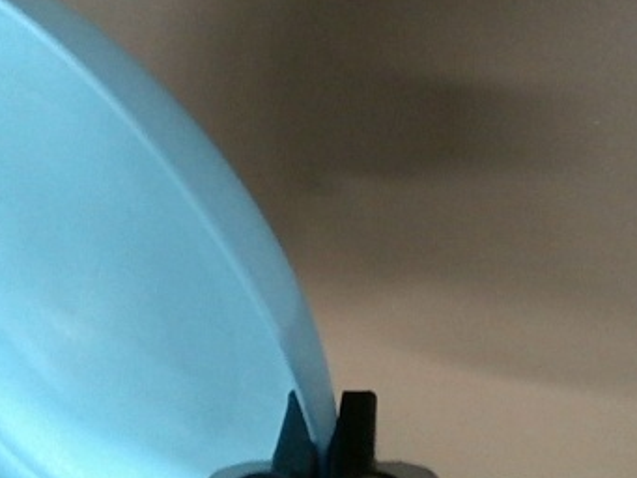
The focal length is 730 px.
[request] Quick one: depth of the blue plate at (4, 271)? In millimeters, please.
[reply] It's 211mm away.
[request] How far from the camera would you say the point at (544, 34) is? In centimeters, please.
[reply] It's about 21.2cm away.
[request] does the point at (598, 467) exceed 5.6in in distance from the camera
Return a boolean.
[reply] true
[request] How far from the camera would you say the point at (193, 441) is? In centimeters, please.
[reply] Roughly 21.4cm.
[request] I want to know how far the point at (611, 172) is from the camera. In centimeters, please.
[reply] Somewhere near 23.2cm.
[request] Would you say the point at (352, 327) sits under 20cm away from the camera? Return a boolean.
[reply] false
